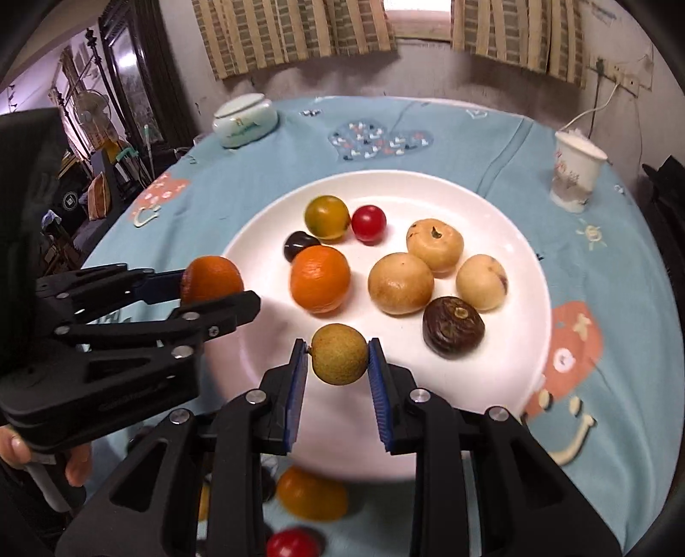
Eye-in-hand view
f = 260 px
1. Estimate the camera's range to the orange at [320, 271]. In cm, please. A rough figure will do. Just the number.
17
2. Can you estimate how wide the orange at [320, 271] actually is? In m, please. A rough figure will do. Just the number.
0.04
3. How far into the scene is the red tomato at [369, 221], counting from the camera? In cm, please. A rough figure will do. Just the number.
21
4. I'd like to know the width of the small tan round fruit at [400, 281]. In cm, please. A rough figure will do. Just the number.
4
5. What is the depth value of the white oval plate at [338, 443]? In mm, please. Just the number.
127
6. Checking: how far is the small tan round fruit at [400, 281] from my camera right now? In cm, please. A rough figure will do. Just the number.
17
